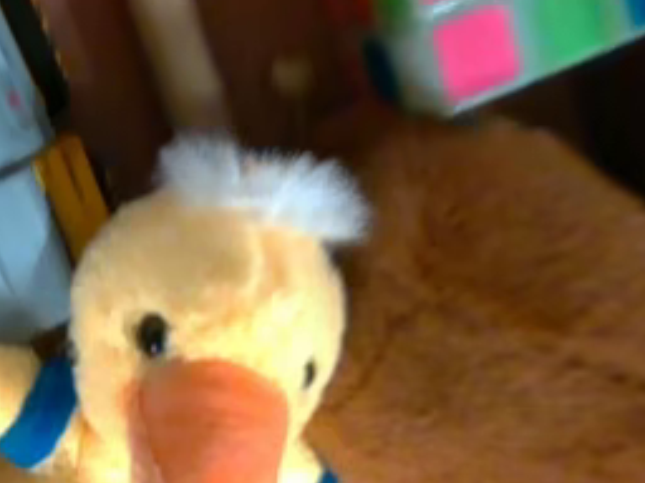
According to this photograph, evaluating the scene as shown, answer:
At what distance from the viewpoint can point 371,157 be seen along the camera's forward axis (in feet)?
0.534

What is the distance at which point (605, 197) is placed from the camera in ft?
0.509

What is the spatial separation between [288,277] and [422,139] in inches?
1.69

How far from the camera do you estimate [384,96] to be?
0.626 feet

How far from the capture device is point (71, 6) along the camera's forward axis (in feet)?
0.629

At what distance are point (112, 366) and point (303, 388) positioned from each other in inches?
1.30

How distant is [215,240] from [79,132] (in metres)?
0.078

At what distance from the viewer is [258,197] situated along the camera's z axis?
0.461 feet

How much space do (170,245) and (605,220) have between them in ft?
0.247

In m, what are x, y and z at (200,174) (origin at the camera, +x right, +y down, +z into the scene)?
(-0.021, -0.011, 0.141)

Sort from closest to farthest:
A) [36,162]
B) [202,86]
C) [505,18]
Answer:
[36,162] → [505,18] → [202,86]

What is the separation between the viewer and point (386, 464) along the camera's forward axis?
15.2 cm

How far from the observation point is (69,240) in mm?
147

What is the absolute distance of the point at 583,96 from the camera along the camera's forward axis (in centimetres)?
22.2

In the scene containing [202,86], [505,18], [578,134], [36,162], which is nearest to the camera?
[36,162]

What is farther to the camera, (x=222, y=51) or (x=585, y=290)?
(x=222, y=51)

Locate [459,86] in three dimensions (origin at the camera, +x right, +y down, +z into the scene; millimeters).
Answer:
(25, -29, 163)

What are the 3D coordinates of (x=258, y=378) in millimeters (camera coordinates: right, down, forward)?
(-11, 22, 132)

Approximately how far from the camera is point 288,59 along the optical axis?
0.205 meters

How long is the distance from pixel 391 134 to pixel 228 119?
0.049 meters

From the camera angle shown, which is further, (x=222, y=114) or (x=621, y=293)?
(x=222, y=114)
